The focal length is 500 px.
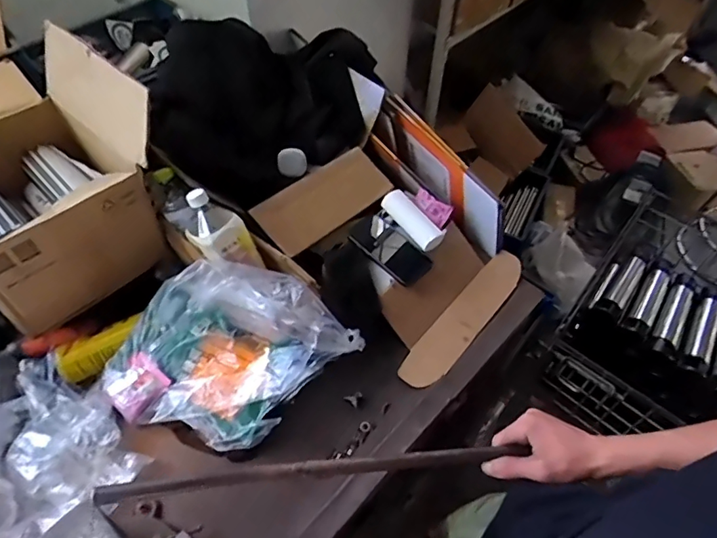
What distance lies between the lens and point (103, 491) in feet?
1.39

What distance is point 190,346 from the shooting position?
0.82 m

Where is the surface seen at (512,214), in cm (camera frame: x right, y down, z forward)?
(72.6, -25.7, 230.5)

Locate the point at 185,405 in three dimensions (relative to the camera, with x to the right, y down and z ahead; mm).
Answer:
(-272, 215, 802)

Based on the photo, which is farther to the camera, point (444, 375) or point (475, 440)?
point (475, 440)

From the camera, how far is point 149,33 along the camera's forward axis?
4.508 ft

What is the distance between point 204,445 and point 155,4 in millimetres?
1155

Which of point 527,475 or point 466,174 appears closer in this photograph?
point 527,475

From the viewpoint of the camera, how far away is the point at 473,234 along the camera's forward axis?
1.09 meters

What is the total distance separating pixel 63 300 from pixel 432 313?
2.045ft

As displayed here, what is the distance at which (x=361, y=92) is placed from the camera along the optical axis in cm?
108.3

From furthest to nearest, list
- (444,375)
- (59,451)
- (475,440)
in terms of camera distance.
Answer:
(475,440) > (444,375) > (59,451)

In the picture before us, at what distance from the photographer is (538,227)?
205.1cm

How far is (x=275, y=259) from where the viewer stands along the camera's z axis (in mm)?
875

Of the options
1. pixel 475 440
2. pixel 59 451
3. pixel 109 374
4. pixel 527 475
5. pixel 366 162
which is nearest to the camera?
pixel 527 475

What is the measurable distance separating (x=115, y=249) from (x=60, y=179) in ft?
0.60

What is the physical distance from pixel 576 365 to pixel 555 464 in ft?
1.74

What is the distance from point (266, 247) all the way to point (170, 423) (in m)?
0.33

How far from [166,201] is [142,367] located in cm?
27.8

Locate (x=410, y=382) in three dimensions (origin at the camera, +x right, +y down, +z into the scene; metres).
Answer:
(0.094, 0.204, 0.893)

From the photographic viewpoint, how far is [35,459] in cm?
72.1

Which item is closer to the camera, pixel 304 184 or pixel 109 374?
pixel 109 374

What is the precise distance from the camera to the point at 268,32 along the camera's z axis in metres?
1.36
